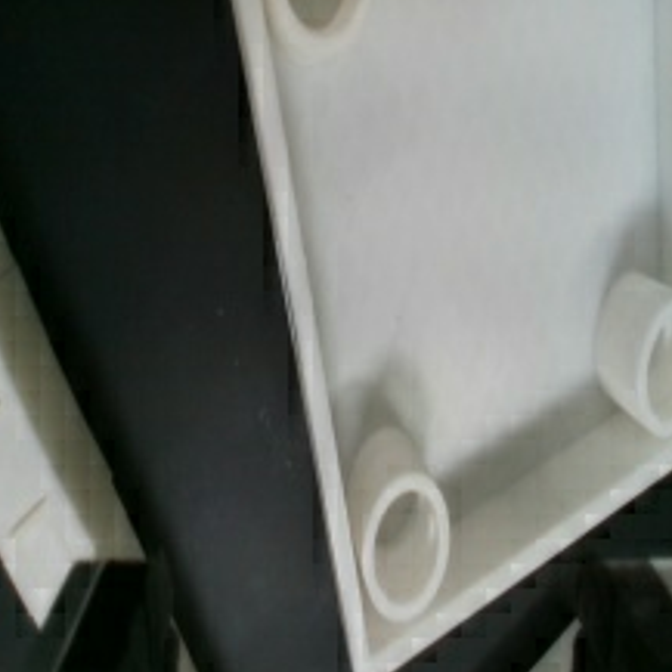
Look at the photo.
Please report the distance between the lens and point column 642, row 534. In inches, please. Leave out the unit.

9.4

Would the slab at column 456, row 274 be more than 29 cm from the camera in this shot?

no

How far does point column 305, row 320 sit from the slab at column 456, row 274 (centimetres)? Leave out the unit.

7.1

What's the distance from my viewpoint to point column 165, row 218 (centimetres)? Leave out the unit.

16.6

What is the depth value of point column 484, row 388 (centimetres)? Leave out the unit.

20.3

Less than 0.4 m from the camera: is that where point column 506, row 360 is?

yes

